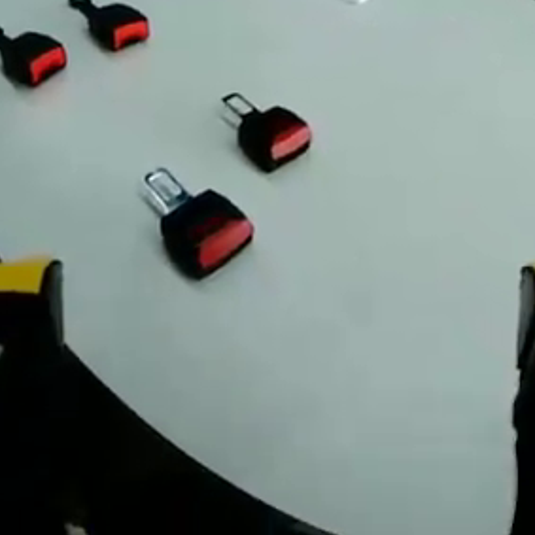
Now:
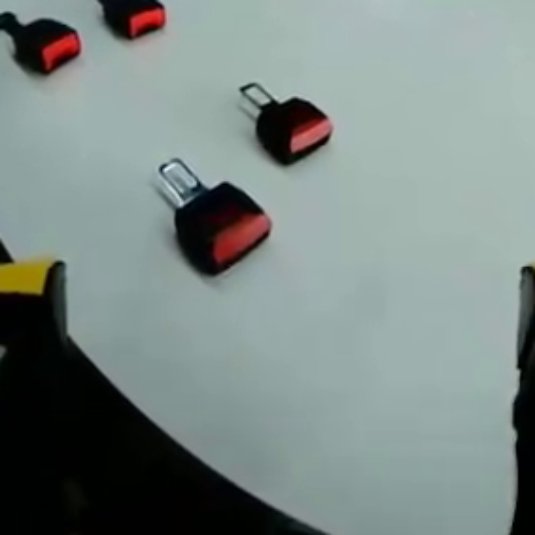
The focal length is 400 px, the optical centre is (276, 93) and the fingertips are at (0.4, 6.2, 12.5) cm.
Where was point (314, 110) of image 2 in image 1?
[295, 118]
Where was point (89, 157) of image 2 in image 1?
[77, 168]
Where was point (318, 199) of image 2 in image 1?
[301, 205]
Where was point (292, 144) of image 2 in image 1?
[273, 152]
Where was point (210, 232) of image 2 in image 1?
[195, 238]
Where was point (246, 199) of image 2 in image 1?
[230, 206]
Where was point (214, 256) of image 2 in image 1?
[200, 261]
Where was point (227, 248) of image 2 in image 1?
[212, 253]
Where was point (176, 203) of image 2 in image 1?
[162, 210]
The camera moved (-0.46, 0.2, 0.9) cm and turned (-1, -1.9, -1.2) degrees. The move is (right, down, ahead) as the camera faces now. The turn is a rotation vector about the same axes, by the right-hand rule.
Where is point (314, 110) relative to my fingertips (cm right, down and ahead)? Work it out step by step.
Match in image 1: (295, 118)
Lens distortion: small
Without the rotation = (295, 118) rotated by (1, 1.9, 1.2) degrees = (308, 112)
Disparity in x = 308 - 314 = -6 px, too small to triangulate
Estimated depth ≈ 32.8 cm
Right of the camera = (x - centre x) · depth / focal length = (314 - 276) · 32.8 / 400 = 3.1 cm
Down from the camera = (y - centre y) · depth / focal length = (110 - 93) · 32.8 / 400 = 1.4 cm
From the fingertips = (right, down, depth) - fingertips = (3.1, 1.4, 32.8) - (0.4, 6.2, 12.5) = (2.7, -4.8, 20.3) cm
Between the fingers? no
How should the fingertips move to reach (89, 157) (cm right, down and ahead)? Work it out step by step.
Match in image 1: (77, 168)
Lens distortion: too large to triangulate
Estimated depth ≈ 28.1 cm
Right of the camera ≈ -14.3 cm
Down from the camera ≈ 4.9 cm
From the fingertips = (right, down, depth) - fingertips = (-14.3, 4.9, 28.1) - (0.4, 6.2, 12.5) = (-14.7, -1.3, 15.6) cm
Between the fingers? no
